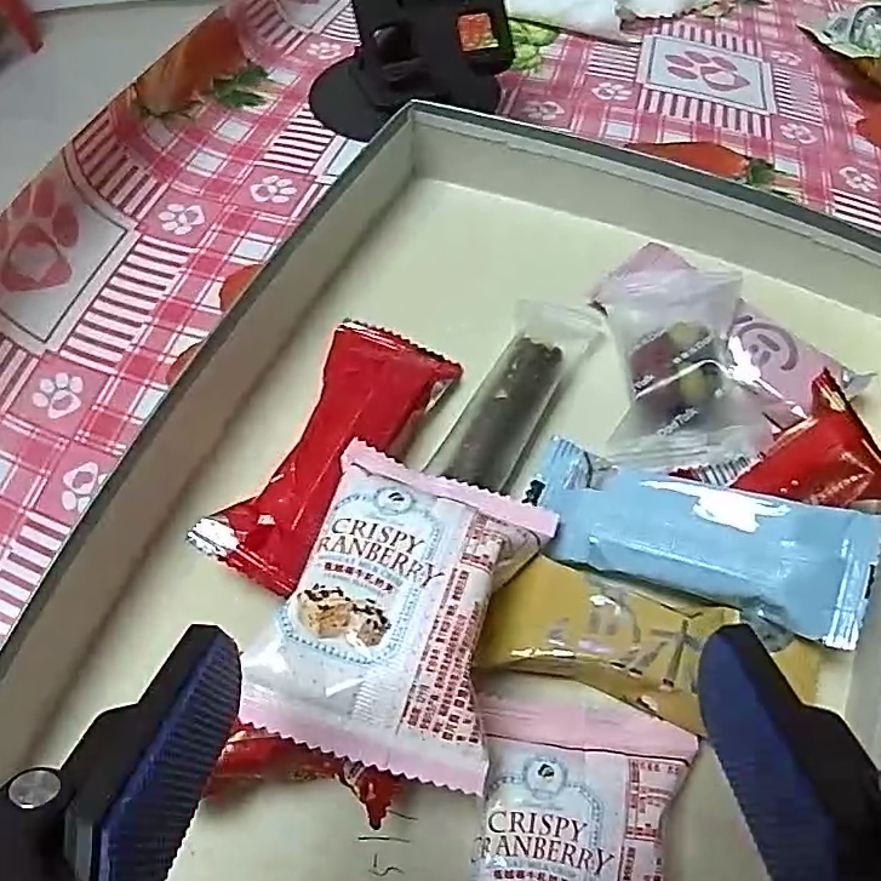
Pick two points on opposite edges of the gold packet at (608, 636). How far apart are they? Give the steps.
Real span ≈ 2.7 cm
Endpoints: (594, 687), (623, 583)
Span in the image = sqrt((623 - 594)^2 + (687 - 583)^2) = 108 px
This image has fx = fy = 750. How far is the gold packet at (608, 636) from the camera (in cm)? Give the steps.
Depth = focal length * real span / span in the image = 750 * 2.7 / 108 = 18.8 cm
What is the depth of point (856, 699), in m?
0.174
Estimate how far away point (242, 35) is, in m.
0.332
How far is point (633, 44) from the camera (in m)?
0.370
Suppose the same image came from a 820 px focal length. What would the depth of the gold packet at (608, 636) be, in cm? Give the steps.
Depth = focal length * real span / span in the image = 820 * 2.7 / 108 = 20.5 cm
